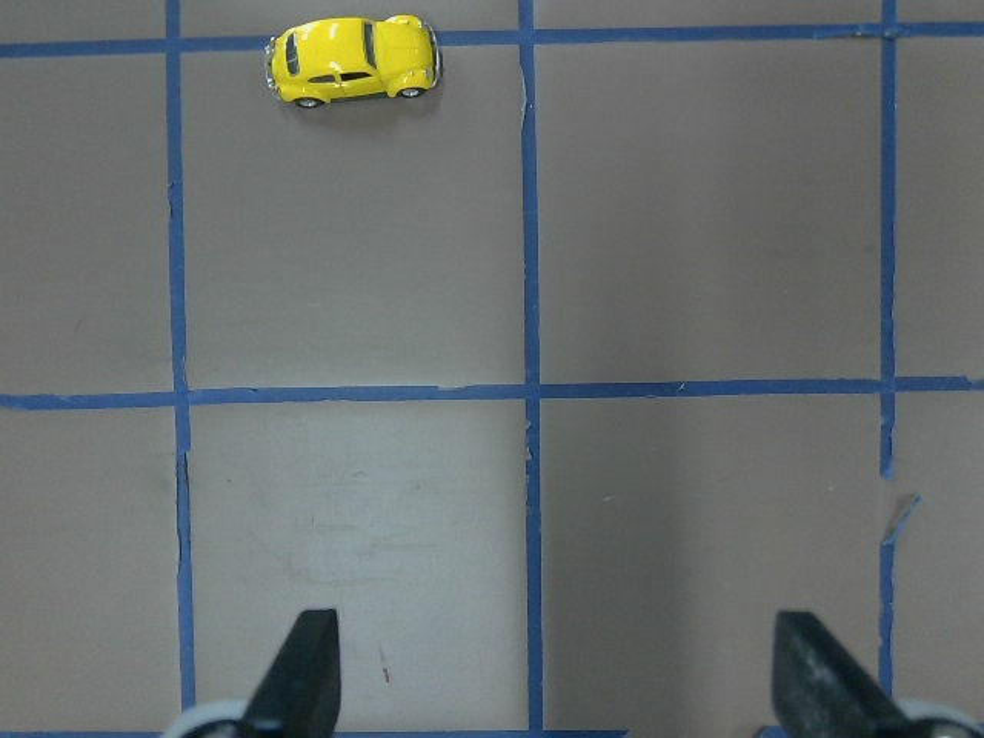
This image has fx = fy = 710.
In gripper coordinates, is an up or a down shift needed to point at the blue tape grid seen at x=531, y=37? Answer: Up.
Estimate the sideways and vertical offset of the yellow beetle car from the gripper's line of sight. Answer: 11.9 centimetres left and 21.9 centimetres up.
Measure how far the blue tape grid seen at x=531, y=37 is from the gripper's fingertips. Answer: 43.0 centimetres.
